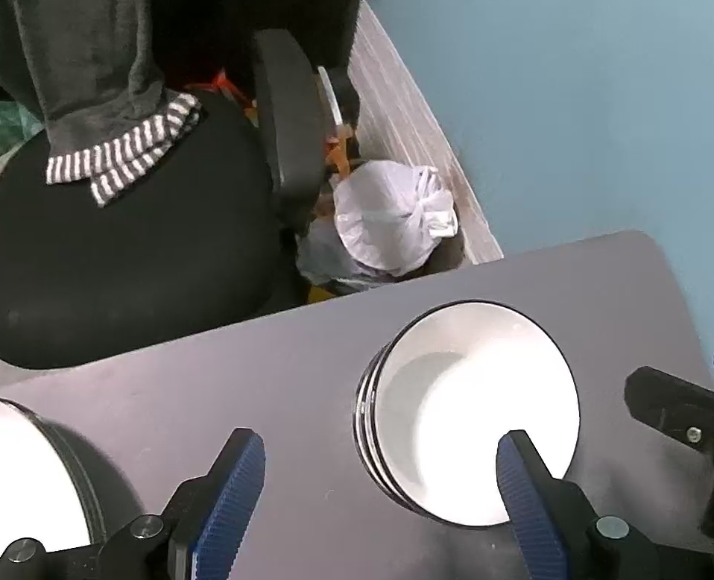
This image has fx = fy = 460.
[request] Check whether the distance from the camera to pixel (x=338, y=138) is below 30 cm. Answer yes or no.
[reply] No.
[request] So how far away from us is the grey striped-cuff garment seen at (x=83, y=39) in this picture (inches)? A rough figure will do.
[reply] About 19 in.
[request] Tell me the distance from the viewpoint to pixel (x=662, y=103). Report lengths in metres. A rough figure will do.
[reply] About 0.31 m.
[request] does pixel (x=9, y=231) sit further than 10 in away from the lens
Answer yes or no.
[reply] Yes.
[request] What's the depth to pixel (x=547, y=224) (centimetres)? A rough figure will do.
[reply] About 53 cm.
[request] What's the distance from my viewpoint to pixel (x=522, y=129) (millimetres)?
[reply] About 520 mm.
